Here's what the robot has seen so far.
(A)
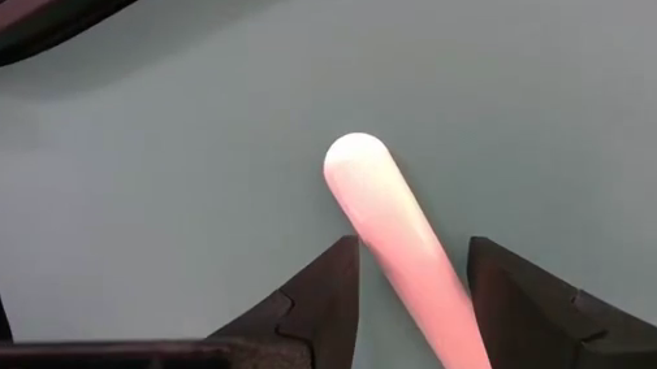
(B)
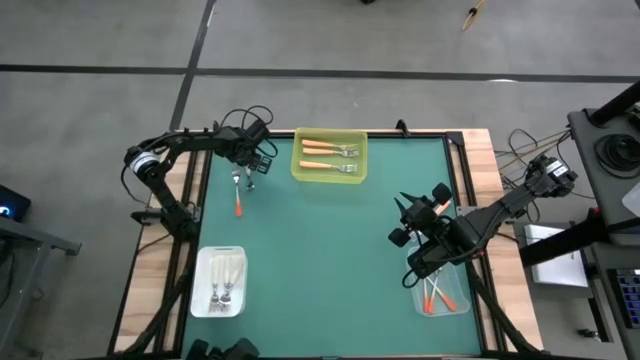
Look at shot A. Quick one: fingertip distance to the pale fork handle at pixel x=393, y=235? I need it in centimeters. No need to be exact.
1

